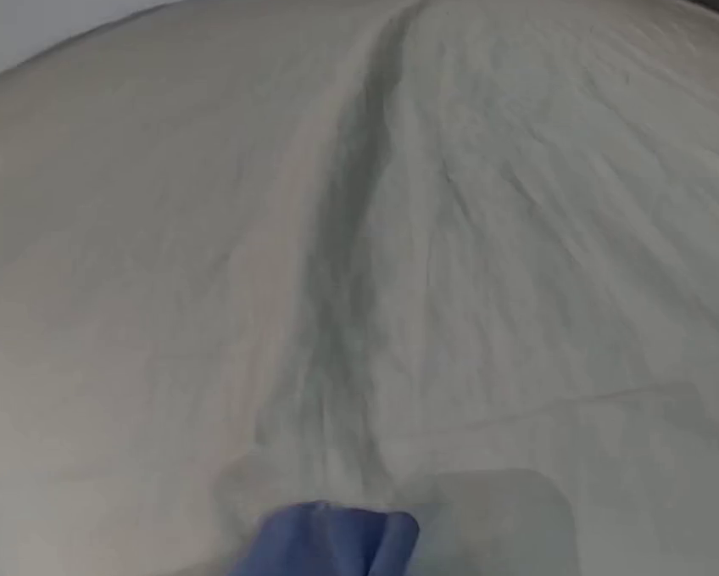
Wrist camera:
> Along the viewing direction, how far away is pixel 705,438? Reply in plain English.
Along the camera's viewing axis, pixel 705,438 is 11.0 cm out.
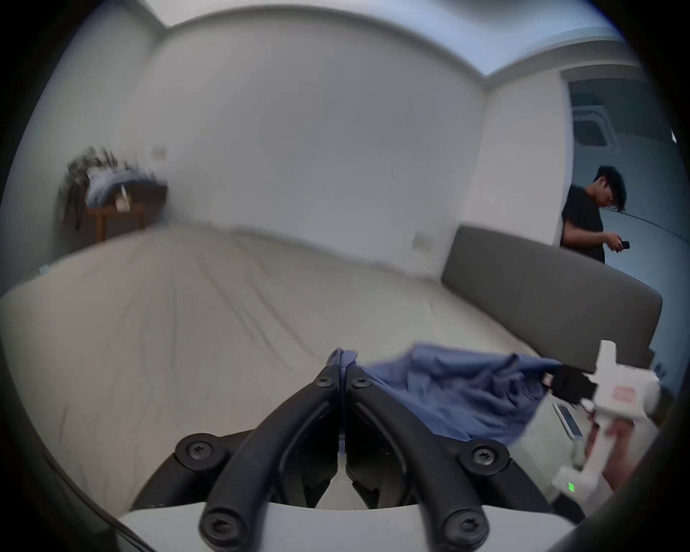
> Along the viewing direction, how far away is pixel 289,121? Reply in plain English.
Along the camera's viewing axis, pixel 289,121 is 107.0 cm out.
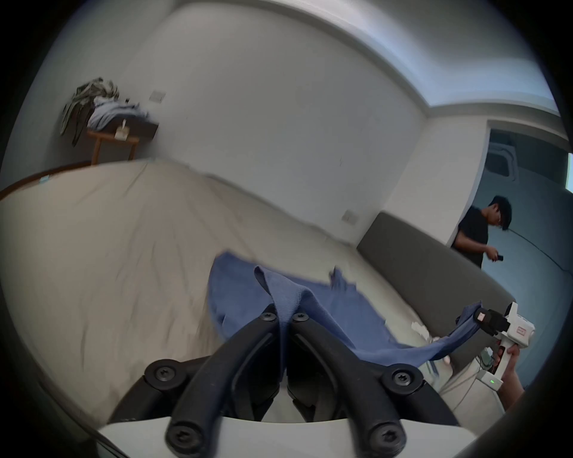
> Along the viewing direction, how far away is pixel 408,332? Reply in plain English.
Along the camera's viewing axis, pixel 408,332 is 58.1 cm out.
